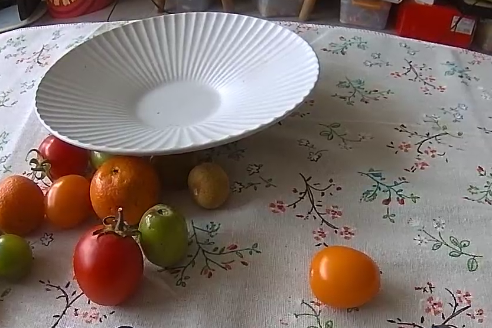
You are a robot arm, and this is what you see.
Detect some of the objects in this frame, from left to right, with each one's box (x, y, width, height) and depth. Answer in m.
1. white fluted plate: [35, 12, 284, 143]; 0.341 m
2. red tomato: [37, 135, 52, 45]; 0.260 m
3. orange tomato: [45, 174, 47, 55]; 0.240 m
4. red tomato: [73, 225, 71, 81]; 0.201 m
5. orange tomato: [90, 156, 70, 69]; 0.234 m
6. green tomato: [138, 204, 50, 64]; 0.218 m
7. small brown fruit: [187, 163, 43, 46]; 0.252 m
8. orange tomato: [309, 246, 71, 62]; 0.215 m

